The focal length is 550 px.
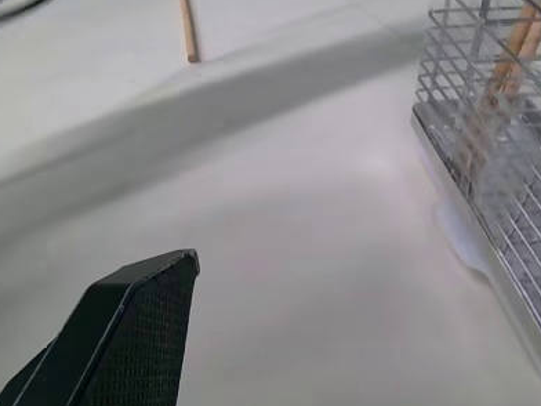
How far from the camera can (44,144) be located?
14.84 inches

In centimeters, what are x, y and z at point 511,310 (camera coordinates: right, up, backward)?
(11.6, -5.1, -25.2)

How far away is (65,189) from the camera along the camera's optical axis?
1.112 ft

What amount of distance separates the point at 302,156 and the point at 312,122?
0.042 metres

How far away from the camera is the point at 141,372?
74mm

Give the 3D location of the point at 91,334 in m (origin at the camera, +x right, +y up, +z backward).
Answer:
(-0.022, -0.016, -0.068)

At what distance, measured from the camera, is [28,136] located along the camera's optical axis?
15.14 inches

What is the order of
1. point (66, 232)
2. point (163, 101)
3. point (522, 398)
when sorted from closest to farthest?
1. point (522, 398)
2. point (66, 232)
3. point (163, 101)

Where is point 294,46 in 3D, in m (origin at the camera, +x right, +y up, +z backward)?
(0.022, 0.136, -0.484)

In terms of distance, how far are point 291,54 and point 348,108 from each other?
0.311 ft

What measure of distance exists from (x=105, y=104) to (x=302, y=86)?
14.9 cm

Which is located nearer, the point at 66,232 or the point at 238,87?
the point at 66,232

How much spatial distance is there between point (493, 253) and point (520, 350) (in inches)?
2.00

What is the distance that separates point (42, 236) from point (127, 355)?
26.2 centimetres

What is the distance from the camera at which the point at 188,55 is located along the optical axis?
18.24 inches

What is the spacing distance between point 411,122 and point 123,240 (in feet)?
0.700

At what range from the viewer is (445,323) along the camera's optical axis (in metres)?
0.257

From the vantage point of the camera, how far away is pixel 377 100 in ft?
1.370

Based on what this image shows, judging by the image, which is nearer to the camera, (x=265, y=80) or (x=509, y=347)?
(x=509, y=347)

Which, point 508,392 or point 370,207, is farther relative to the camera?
point 370,207

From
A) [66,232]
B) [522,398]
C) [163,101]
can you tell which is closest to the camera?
[522,398]

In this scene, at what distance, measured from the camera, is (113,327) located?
0.226 ft

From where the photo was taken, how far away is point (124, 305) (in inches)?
2.89
